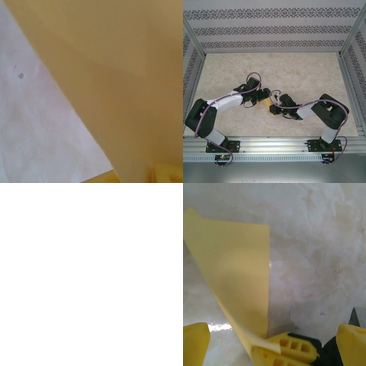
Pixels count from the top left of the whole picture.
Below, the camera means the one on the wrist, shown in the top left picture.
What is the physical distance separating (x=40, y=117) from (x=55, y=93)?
16 mm

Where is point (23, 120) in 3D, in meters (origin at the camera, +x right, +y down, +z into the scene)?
(-0.035, 0.015, 0.170)

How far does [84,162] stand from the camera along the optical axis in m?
0.129

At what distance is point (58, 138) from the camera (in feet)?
0.475

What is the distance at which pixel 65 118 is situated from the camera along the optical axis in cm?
14.2

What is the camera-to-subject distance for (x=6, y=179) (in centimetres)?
17.6

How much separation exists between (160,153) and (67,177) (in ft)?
0.188

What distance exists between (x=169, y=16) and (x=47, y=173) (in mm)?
94

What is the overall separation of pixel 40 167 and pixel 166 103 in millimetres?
81

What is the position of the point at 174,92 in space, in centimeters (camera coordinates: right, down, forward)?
(2.7, 0.0, 9.4)

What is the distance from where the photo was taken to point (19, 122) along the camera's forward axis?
0.567ft

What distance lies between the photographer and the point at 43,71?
161mm

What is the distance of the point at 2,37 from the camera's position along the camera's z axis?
7.99 inches

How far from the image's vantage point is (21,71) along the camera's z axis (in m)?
0.179

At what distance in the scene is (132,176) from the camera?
79 mm

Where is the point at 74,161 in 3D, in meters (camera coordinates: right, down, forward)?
(-0.007, 0.030, 0.134)
